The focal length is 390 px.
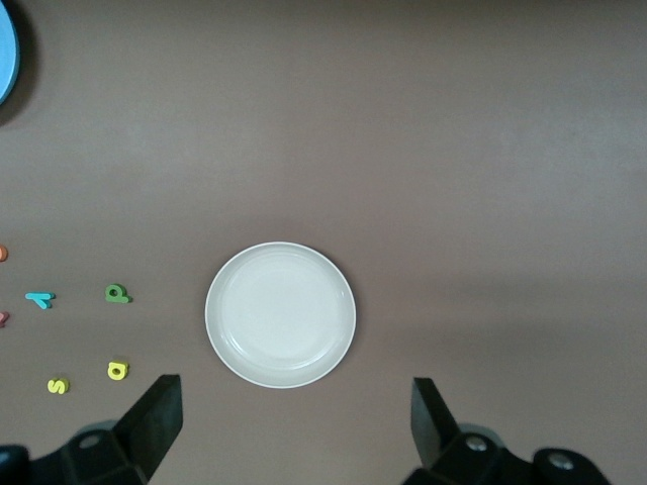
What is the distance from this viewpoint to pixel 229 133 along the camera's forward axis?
513 millimetres

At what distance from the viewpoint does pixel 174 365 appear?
55.2cm

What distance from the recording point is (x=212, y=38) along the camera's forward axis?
501mm

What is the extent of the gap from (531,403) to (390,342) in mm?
215

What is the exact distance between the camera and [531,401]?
21.20 inches

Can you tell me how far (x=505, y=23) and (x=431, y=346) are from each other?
16.88 inches

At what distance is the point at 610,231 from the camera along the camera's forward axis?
512 millimetres

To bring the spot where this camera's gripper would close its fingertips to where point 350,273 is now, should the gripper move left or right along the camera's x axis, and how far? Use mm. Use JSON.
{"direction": "right", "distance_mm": 43}

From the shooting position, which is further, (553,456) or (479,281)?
(479,281)

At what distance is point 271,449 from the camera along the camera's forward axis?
22.08 inches

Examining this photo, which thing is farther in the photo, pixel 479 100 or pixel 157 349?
pixel 157 349

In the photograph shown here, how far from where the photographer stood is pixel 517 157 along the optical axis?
50.5cm

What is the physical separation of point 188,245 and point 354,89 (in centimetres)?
30.2

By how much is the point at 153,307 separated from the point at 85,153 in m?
0.228

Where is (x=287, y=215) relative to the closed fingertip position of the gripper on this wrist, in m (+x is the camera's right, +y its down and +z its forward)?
(-0.040, -0.098, 0.359)

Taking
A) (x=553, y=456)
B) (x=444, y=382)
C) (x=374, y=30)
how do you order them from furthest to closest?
(x=444, y=382) > (x=374, y=30) > (x=553, y=456)

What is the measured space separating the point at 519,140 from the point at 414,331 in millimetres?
286

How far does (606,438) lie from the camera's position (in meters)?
0.540

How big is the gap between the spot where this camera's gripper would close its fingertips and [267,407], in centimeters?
43.3

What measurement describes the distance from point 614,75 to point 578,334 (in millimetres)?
340

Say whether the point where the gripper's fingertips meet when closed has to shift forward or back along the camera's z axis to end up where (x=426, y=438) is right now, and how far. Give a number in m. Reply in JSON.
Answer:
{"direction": "back", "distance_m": 0.038}

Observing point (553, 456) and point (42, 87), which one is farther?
point (42, 87)

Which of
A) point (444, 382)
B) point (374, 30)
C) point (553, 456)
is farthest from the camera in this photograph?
point (444, 382)

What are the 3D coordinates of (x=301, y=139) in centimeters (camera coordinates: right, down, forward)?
(-3.2, -13.6, 51.1)

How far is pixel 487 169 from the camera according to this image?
50.8 centimetres

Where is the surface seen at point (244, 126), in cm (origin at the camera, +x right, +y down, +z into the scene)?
(-10.7, -15.4, 51.2)

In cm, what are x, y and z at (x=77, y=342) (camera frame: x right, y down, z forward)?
(-35.5, 14.0, 55.3)
